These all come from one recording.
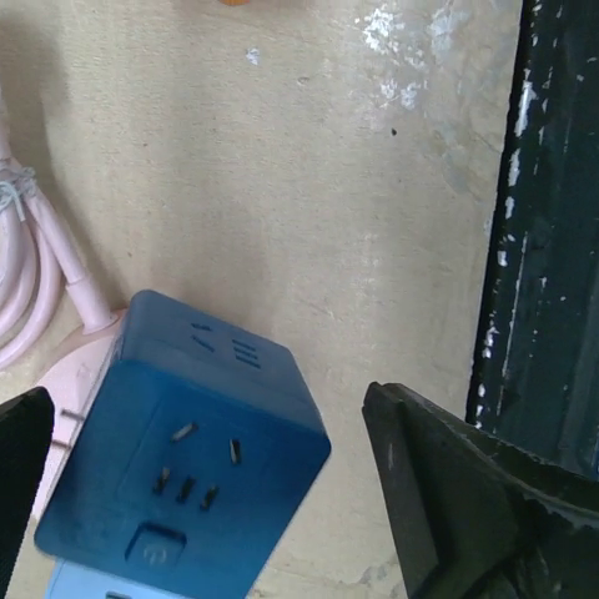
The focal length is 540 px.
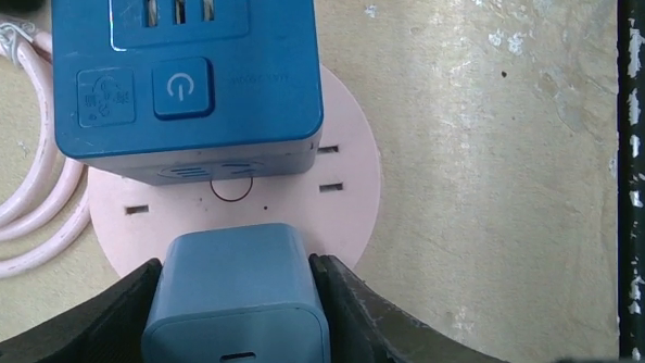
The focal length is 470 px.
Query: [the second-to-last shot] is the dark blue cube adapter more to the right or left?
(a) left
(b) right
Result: a
